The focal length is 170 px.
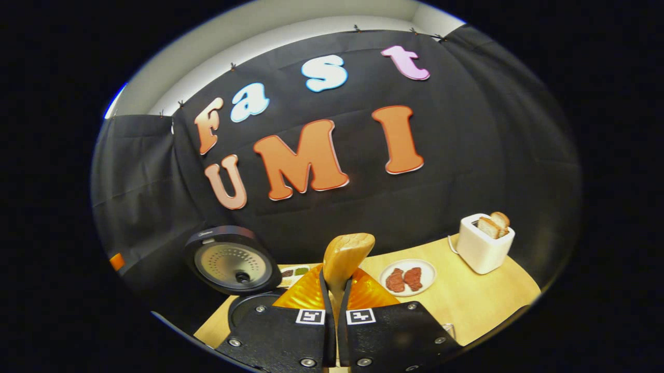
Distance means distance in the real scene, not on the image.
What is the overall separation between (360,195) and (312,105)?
46.9cm

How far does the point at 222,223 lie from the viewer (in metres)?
0.862

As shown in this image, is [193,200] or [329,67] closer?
[329,67]

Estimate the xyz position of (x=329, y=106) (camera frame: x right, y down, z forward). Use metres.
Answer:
(-0.016, -0.385, 0.598)

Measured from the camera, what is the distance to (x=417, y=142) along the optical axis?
0.587 m

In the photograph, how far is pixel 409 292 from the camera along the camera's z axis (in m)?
0.386

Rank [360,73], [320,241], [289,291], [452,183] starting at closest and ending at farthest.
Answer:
1. [289,291]
2. [360,73]
3. [452,183]
4. [320,241]

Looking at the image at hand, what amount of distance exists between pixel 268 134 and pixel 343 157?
0.351m

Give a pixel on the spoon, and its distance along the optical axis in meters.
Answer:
(347, 254), 0.098 meters

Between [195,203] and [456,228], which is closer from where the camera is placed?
[456,228]

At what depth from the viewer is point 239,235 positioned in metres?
0.281

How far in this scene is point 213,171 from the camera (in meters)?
0.759

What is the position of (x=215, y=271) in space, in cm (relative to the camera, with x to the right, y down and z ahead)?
(-29.6, 23.4, 28.7)

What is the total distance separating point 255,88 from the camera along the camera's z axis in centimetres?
61.1

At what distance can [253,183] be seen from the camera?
2.405 ft

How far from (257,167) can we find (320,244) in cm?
51.6

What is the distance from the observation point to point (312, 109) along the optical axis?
1.997ft

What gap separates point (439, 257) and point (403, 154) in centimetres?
49.7
